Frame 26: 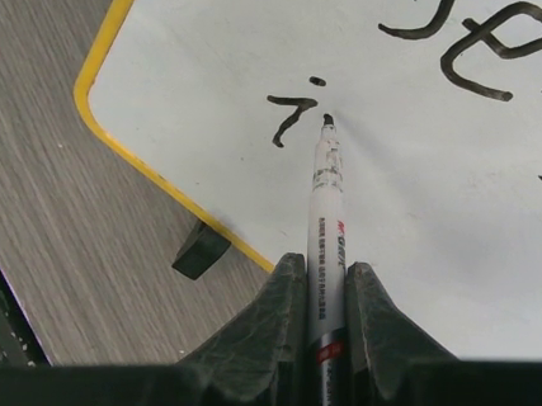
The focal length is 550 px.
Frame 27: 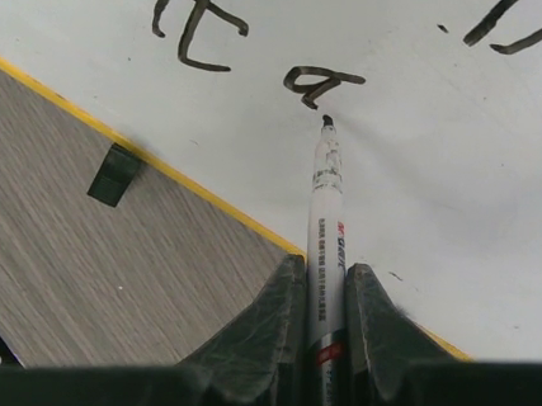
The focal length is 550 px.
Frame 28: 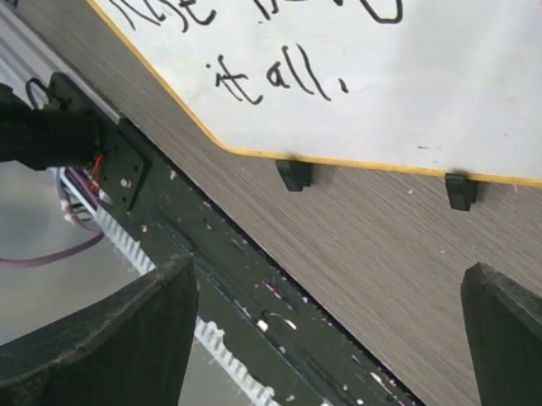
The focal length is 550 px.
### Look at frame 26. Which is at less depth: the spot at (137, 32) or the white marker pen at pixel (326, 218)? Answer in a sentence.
Comparing how far the spot at (137, 32) and the white marker pen at pixel (326, 218) are from the camera, the nearer is the white marker pen at pixel (326, 218).

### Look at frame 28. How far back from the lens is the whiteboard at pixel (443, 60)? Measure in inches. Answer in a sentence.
The camera depth at the whiteboard at pixel (443, 60) is 10.5 in.

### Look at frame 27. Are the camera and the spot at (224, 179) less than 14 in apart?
yes

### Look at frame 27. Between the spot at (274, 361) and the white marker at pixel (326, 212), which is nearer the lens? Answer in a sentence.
Weighing the white marker at pixel (326, 212) against the spot at (274, 361) for camera distance, the nearer is the spot at (274, 361).

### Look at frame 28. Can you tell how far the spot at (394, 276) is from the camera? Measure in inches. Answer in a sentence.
The spot at (394, 276) is at a depth of 16.3 in.

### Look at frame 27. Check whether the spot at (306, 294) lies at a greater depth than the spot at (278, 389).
yes

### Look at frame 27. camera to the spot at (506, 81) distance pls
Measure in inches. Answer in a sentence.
From the lens, the spot at (506, 81) is about 5.8 in away.

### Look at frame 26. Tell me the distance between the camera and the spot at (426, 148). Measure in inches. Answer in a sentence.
Measured from the camera, the spot at (426, 148) is 6.8 in away.

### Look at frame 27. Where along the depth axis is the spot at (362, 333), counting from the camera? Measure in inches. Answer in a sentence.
The camera is separated from the spot at (362, 333) by 3.7 in.

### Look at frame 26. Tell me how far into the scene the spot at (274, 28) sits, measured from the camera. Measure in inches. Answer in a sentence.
The depth of the spot at (274, 28) is 6.6 in.

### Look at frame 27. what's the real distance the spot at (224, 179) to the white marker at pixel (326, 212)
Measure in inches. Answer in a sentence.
The spot at (224, 179) and the white marker at pixel (326, 212) sit about 3.6 in from each other.

